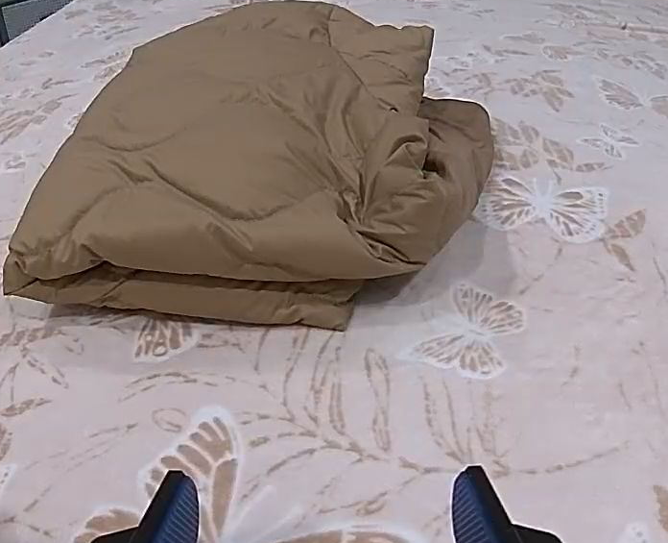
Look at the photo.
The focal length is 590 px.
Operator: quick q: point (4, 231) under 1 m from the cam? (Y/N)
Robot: Y.
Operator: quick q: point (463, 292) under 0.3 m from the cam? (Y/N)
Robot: N.
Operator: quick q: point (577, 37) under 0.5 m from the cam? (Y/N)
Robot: N.
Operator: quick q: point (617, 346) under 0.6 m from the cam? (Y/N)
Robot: Y.
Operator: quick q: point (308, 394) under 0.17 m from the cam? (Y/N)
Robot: N.
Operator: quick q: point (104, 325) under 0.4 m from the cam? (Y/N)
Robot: Y.
